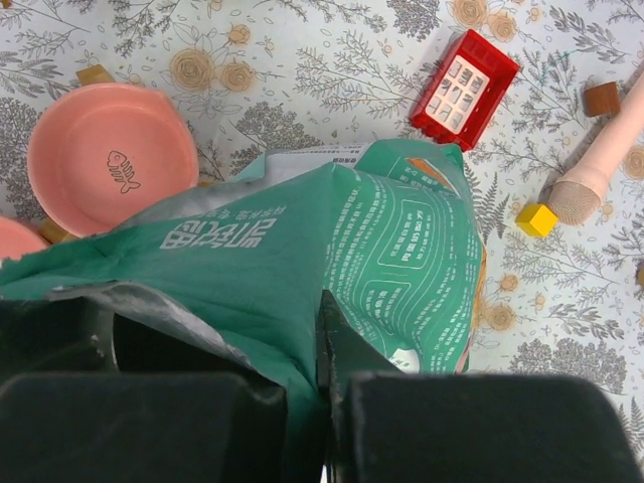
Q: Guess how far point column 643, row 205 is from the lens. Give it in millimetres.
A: Around 505 millimetres
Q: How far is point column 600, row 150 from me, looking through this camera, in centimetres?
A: Around 45.5 centimetres
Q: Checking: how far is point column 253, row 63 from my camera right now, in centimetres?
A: Around 41.1 centimetres
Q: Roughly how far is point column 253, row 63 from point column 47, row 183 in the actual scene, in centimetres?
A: Around 20.8 centimetres
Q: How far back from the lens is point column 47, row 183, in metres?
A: Around 0.344 metres
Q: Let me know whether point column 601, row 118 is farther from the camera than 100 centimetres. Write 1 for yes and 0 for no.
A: 0
